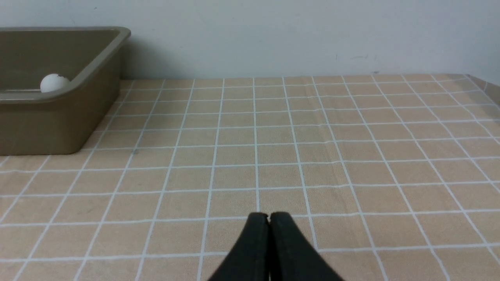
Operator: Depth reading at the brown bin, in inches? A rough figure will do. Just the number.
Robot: 15
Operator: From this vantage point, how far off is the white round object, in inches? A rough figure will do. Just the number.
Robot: 19
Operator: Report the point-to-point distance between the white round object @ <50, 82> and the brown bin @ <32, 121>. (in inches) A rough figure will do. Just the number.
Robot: 6
